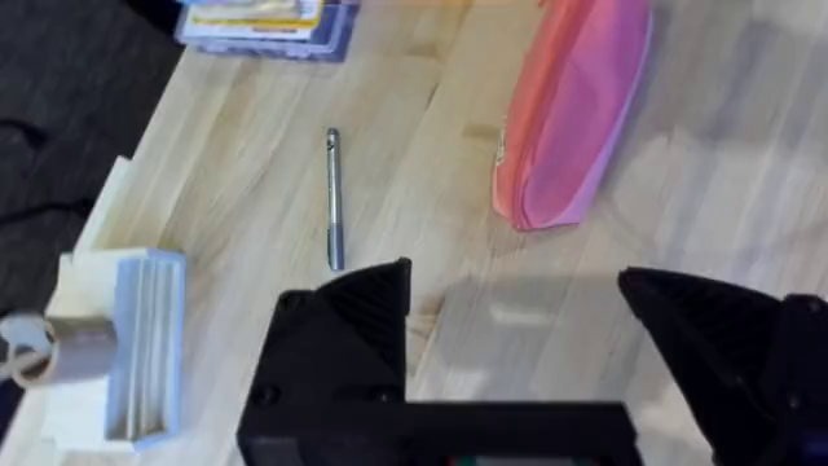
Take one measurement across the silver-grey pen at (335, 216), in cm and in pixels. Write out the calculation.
Physical size ≈ 14.2 cm
Opposite edges: (334, 128), (336, 269)
Size in pixels = sqrt((336 - 334)^2 + (269 - 128)^2) = 141 px
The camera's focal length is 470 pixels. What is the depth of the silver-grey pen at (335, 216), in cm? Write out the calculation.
Depth = focal length * physical size / size in pixels = 470 * 14.2 / 141 = 47.3 cm
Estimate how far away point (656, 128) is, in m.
0.392
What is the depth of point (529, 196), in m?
0.346
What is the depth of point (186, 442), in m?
0.468
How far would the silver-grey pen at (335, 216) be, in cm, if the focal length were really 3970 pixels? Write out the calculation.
Depth = focal length * physical size / size in pixels = 3970 * 14.2 / 141 = 399.8 cm
